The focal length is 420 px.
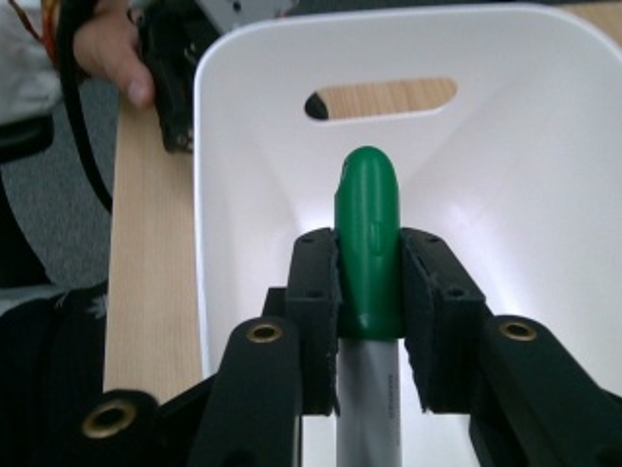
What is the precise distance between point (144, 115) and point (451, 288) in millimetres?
333

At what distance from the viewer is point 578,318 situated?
0.739 ft

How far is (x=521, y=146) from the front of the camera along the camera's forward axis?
23.6 centimetres

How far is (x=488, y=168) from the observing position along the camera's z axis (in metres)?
0.260

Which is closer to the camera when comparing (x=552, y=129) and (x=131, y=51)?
(x=552, y=129)

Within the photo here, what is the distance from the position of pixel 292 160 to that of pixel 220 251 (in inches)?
4.33

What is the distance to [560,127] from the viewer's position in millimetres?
211

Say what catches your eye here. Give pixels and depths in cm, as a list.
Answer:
- marker (368, 242): 9.9 cm

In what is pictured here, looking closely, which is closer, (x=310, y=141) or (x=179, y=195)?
(x=310, y=141)

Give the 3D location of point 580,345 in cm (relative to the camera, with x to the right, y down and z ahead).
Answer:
(15.0, 6.2, 22.6)

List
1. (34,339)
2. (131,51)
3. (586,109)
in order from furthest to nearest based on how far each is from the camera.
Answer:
(34,339) > (131,51) > (586,109)

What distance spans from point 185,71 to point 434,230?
7.53 inches

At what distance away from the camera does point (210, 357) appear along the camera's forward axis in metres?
0.106

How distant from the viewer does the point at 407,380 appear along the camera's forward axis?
244 mm

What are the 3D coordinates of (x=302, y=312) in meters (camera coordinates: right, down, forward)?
(-0.001, 0.013, 0.071)

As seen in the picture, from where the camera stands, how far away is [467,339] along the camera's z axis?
0.070 metres

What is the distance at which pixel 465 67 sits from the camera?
21.0cm

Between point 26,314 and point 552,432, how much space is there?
0.396 meters
